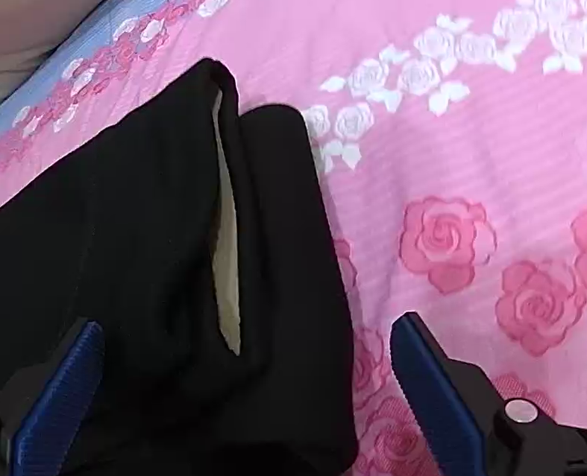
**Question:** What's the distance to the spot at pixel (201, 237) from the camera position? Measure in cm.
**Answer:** approximately 15.6 cm

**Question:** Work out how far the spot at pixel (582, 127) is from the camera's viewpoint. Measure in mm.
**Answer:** approximately 147 mm

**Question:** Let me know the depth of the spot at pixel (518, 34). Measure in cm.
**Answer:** approximately 17.9 cm

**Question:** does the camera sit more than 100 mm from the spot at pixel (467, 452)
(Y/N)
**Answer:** N

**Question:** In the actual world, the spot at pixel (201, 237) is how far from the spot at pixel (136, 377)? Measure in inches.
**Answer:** approximately 2.1 in

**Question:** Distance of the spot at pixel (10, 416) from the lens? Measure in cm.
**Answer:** approximately 7.2 cm

